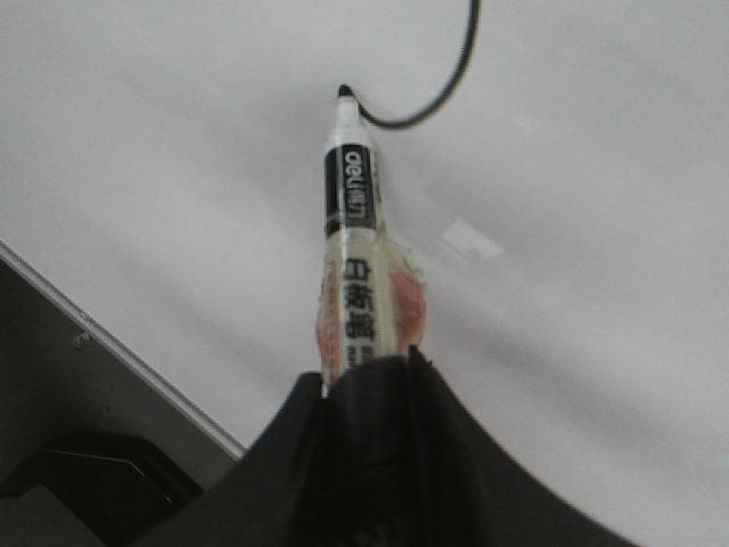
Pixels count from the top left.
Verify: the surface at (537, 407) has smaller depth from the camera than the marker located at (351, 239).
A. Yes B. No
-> B.
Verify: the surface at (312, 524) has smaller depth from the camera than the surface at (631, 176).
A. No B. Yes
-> B.
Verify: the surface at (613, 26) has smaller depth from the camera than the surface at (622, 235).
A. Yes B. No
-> A.
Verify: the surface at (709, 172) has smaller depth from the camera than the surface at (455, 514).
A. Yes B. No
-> B.
